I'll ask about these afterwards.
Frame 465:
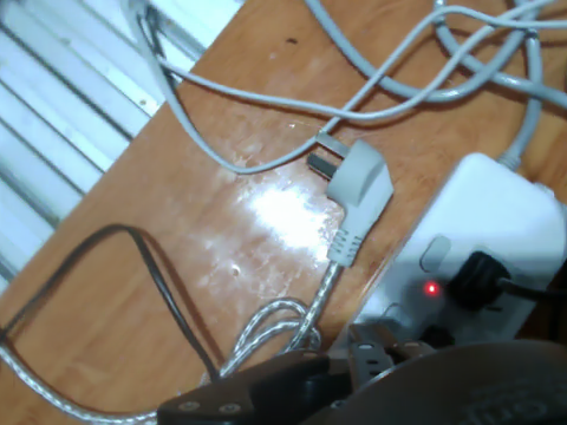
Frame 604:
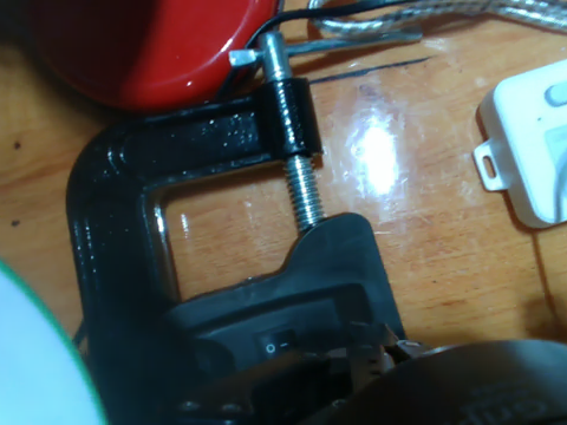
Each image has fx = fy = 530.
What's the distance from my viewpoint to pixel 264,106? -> 260 mm.
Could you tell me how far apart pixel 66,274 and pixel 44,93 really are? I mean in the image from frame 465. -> 117 mm.
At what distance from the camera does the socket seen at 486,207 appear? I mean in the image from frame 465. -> 276 mm.
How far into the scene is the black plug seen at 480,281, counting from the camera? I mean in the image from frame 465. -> 261 mm.
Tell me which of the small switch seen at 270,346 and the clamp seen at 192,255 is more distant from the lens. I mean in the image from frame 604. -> The clamp.
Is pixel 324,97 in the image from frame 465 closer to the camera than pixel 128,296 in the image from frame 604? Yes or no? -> No.
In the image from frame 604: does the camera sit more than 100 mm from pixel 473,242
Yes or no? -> Yes.
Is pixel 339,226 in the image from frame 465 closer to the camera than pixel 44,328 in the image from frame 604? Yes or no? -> No.
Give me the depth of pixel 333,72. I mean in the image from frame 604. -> 287 mm.
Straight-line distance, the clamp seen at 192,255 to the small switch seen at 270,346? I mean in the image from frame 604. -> 81 mm.
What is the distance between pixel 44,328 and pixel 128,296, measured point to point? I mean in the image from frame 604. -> 164 mm.
